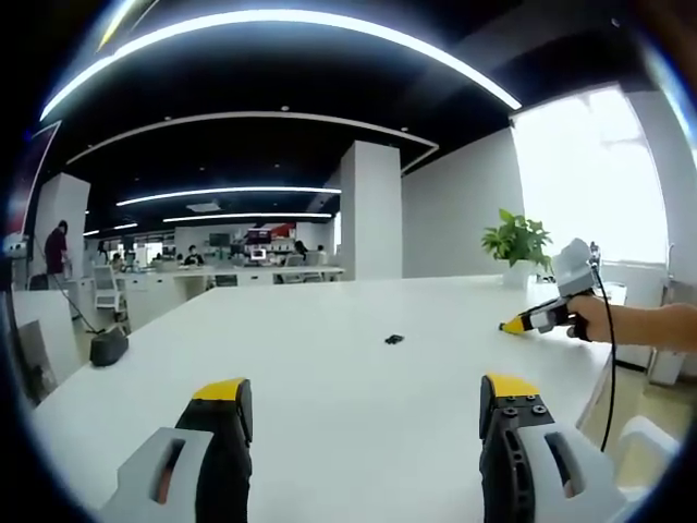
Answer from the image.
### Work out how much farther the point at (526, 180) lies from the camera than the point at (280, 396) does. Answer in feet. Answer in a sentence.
The gap is 5.9 feet.

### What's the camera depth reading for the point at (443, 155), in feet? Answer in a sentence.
I'd say 10.5 feet.

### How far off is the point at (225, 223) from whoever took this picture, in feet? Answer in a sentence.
It's roughly 16.2 feet from the lens.

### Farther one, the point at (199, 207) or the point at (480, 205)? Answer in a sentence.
The point at (199, 207) is further.

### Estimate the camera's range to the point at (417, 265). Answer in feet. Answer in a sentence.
The depth is 13.0 feet.

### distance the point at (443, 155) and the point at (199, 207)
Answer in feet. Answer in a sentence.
It comes to 17.9 feet.

